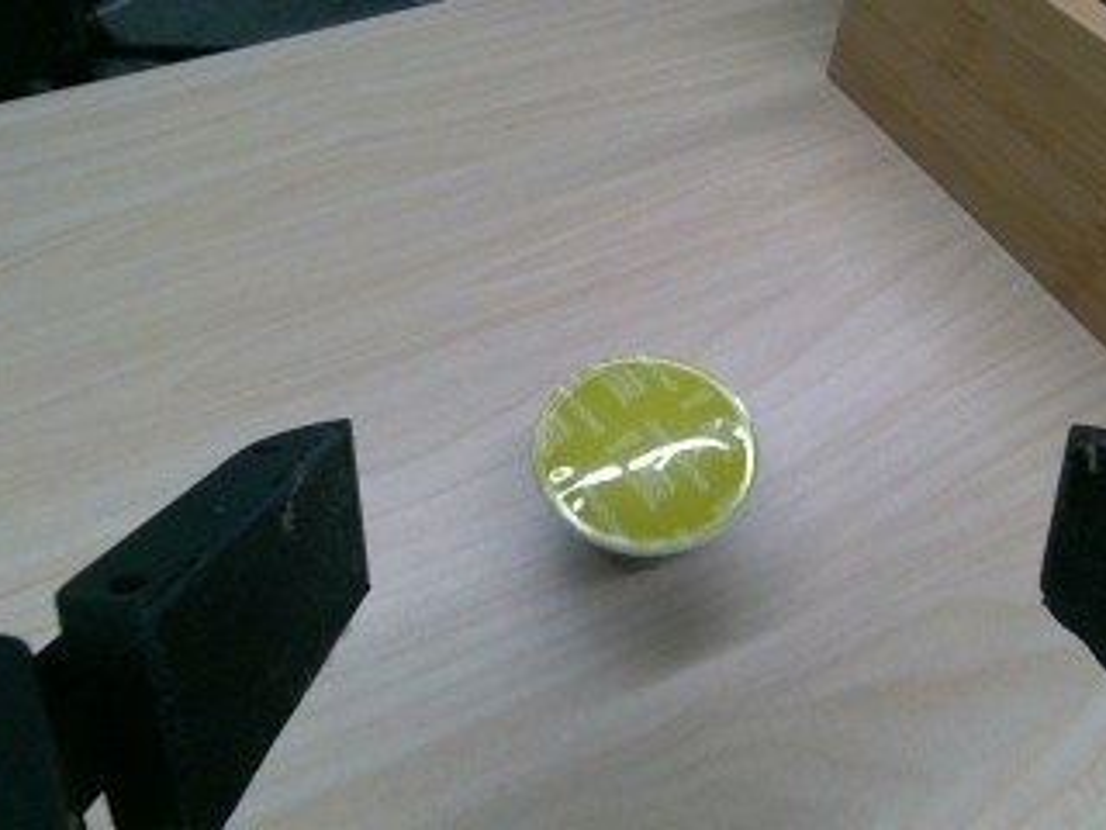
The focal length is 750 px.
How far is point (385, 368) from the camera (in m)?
0.231
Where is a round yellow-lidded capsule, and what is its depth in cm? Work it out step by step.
Position in the image: (644, 434)
Endpoints: (533, 456), (755, 456)
Span in pixels = 755 − 533 = 222 px
Actual span ≈ 4.8 cm
Depth = focal length × actual span ÷ span in pixels = 750 × 4.8 ÷ 222 = 16.2 cm
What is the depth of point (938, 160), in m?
0.275
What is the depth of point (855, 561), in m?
0.197
